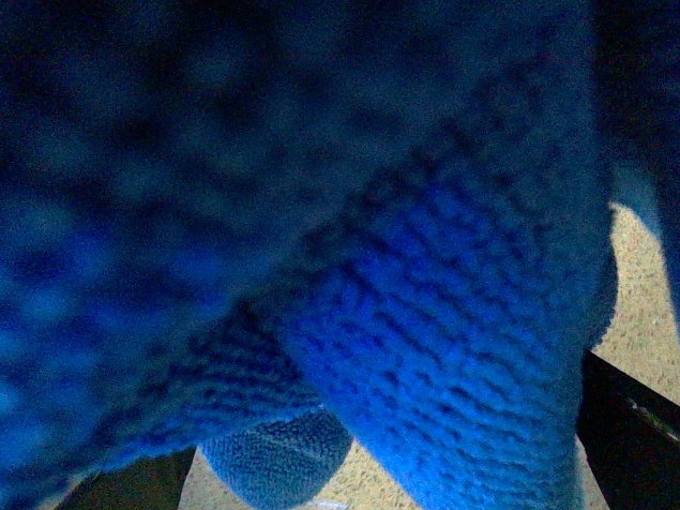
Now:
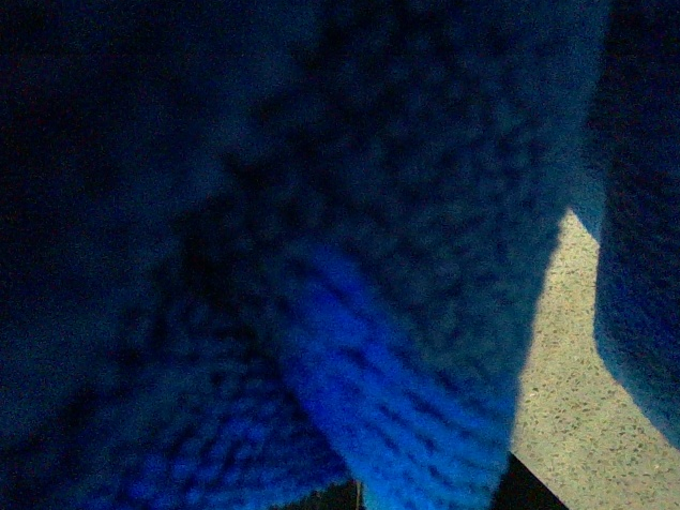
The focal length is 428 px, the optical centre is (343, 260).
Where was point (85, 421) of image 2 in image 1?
on the gripper
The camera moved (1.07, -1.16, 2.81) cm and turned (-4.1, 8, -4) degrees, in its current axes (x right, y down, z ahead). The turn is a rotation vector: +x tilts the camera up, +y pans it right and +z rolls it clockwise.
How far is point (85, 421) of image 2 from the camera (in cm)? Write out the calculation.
Same point in image 1: it moves with the camera, so can't triangulate
Estimated depth ≈ 4.2 cm
